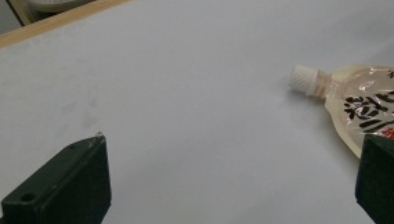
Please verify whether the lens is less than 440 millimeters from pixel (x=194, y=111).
Yes.
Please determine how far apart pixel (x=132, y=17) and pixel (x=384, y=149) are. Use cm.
My estimate is 32.0 centimeters.
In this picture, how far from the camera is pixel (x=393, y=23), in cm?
The camera is 27.6 centimeters from pixel (x=393, y=23).
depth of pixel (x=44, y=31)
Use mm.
I'd estimate 358 millimeters.
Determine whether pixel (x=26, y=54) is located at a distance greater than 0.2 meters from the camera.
Yes.
